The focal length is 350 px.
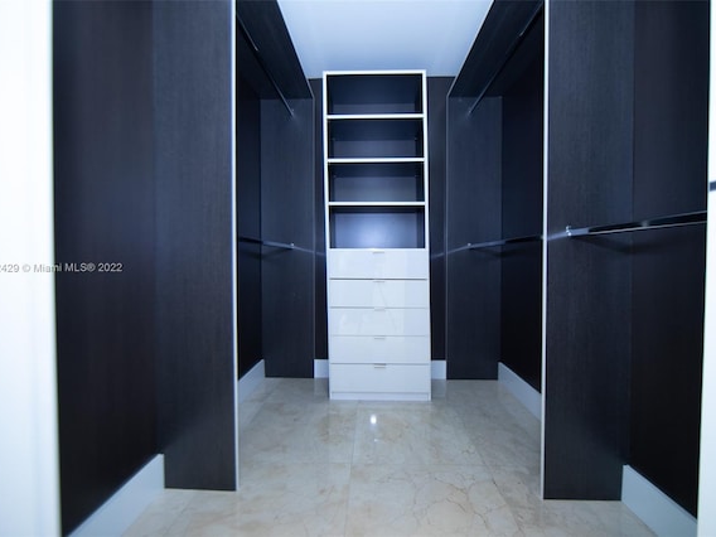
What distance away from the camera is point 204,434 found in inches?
52.1

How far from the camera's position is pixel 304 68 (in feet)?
8.22

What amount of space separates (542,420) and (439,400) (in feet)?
3.32

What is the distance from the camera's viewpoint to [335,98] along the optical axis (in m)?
2.49

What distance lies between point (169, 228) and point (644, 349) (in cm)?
175

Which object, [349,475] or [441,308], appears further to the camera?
[441,308]

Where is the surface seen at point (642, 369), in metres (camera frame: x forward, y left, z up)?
(1.19, -0.98, -0.35)

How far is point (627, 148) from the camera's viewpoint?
123 cm

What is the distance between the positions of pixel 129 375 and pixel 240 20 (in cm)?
159

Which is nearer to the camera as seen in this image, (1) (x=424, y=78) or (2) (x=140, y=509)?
(2) (x=140, y=509)

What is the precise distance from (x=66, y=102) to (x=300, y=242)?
1.71m

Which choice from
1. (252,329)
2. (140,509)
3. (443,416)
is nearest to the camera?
(140,509)

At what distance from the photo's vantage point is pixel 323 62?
2427mm

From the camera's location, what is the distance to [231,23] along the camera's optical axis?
1.30 meters

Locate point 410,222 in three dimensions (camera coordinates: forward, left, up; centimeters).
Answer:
(258, -39, 34)

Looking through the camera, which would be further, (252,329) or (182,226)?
(252,329)

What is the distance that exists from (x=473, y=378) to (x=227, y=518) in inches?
75.7

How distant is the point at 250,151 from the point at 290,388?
5.47 feet

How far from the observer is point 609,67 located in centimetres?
123

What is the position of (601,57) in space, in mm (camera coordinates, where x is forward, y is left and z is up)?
(1235, -875, 757)

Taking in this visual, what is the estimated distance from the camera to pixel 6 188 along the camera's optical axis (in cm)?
65

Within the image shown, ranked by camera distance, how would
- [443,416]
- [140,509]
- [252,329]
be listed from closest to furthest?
[140,509] → [443,416] → [252,329]

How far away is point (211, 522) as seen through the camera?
1.17m
